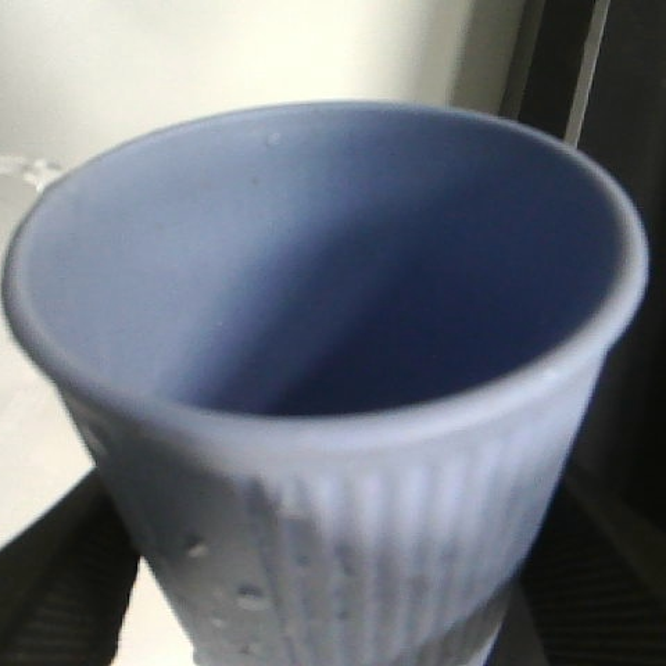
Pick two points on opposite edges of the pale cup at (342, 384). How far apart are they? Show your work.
Real span ≈ 5.9 cm
Edge pixels: (54, 384), (594, 384)
Span in the image = 594 - 54 = 540 px
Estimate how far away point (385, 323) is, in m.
0.142
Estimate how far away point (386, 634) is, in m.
0.091
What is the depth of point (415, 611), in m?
0.088
